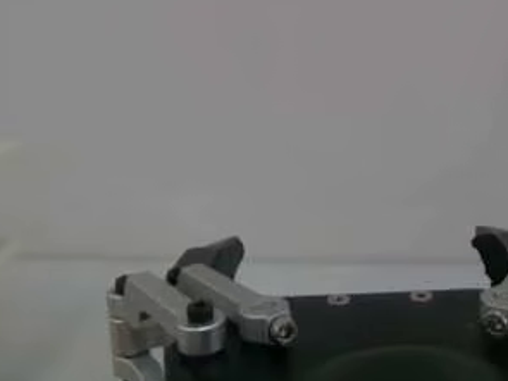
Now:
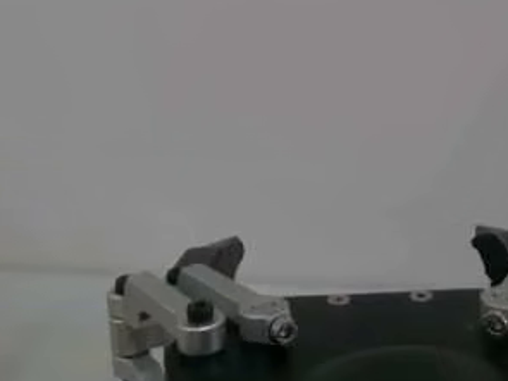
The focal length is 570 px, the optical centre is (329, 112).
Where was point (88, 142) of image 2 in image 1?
[109, 127]
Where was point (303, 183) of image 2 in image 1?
[326, 160]
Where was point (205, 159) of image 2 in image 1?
[227, 140]
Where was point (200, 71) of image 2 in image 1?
[218, 52]
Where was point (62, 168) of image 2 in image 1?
[85, 154]
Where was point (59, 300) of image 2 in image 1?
[89, 285]
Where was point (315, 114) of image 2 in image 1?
[335, 90]
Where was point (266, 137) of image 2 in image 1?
[286, 115]
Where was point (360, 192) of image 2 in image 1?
[383, 166]
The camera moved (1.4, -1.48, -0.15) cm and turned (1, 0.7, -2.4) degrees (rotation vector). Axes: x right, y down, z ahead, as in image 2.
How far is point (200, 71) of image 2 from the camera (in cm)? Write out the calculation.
In image 1: (218, 52)
Lens distortion: small
Without the rotation = (218, 52) rotated by (-1, -0.7, 2.4) degrees = (213, 57)
Shift in y = 57 - 71 = -14 px
Pixels from centre = 57 - 112 = -55 px
Depth = (focal length * move down - pixels from centre * move ahead) / shift = (570 * (-1.48) - (-55) * (-0.15)) / (-14) = (-843.6 - 8.25) / (-14) = -851.85 / (-14) = 60.8 cm
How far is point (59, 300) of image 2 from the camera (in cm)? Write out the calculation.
In image 1: (89, 285)
Lens distortion: small
Without the rotation = (89, 285) rotated by (-1, -0.7, 2.4) degrees = (72, 286)
Shift in y = 286 - 300 = -14 px
Pixels from centre = 286 - 112 = 174 px
Depth = (focal length * move down - pixels from centre * move ahead) / shift = (570 * (-1.48) - 174 * (-0.15)) / (-14) = (-843.6 - (-26.1)) / (-14) = -817.5 / (-14) = 58.4 cm
